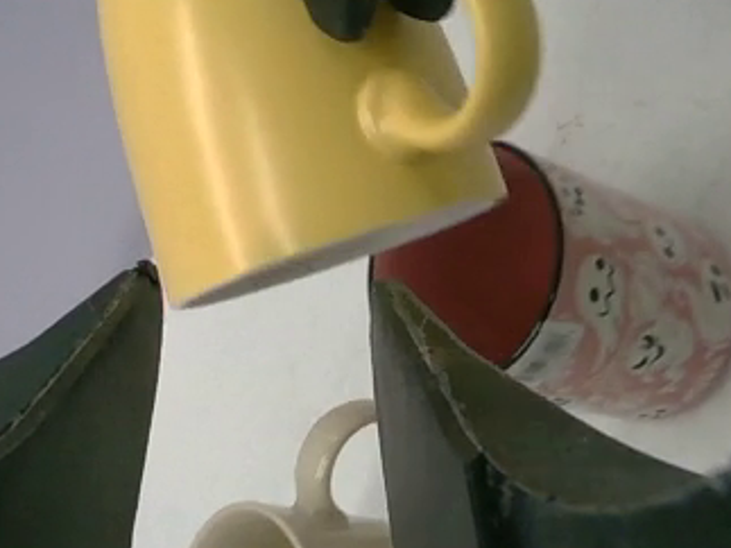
If the handle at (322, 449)'s image x-coordinate (increasing rightward) were mistakenly reported using the pink mug's, would the value be too small or too large?
A) too large
B) too small
Answer: A
Where, right or left, would the pink mug be in a top-bottom flipped copy of the picture?
A) right
B) left
Answer: A
If pixels are streamed from the bottom row upward, does the pink mug arrive after the handle?
A) no
B) yes
Answer: B
